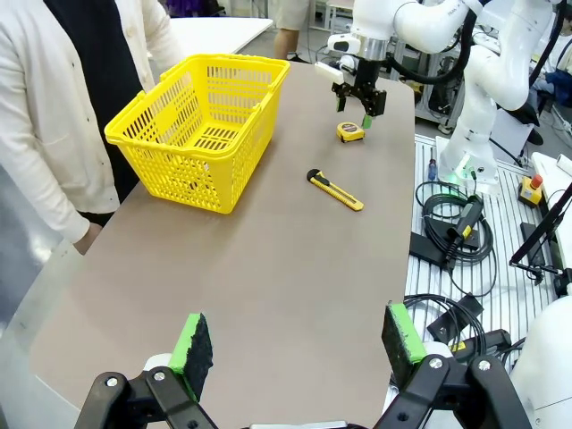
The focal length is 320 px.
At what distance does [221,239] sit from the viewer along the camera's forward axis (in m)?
0.591

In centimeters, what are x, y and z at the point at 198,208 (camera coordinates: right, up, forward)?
(-17.3, 1.8, 63.6)

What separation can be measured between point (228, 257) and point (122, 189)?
1.250 ft

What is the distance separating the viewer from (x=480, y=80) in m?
0.693

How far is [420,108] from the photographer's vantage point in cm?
238.3

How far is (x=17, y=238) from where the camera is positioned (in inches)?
65.07

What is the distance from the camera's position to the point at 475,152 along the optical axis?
2.793 ft

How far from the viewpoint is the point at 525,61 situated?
54.0 centimetres

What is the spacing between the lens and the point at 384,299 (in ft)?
1.706

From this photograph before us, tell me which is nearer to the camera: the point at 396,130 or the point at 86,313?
the point at 86,313

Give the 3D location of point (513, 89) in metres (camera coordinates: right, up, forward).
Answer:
(0.548, 0.306, 0.593)

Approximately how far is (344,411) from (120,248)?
1.603 ft

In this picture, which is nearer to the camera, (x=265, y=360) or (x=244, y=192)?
(x=265, y=360)

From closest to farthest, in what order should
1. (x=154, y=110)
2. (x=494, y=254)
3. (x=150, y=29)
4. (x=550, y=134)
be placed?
(x=154, y=110), (x=150, y=29), (x=494, y=254), (x=550, y=134)

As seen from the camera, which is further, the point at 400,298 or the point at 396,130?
the point at 396,130

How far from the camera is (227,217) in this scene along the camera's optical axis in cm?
62.3

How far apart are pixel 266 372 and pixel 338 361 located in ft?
0.358

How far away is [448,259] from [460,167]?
0.352 m

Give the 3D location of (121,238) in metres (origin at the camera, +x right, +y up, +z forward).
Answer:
(-0.324, -0.041, 0.584)

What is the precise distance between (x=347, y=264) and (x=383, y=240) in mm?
93

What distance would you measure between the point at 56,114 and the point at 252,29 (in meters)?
1.160

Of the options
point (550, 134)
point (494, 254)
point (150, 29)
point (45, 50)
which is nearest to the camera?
point (45, 50)

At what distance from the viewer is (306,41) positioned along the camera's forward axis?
137.35 inches
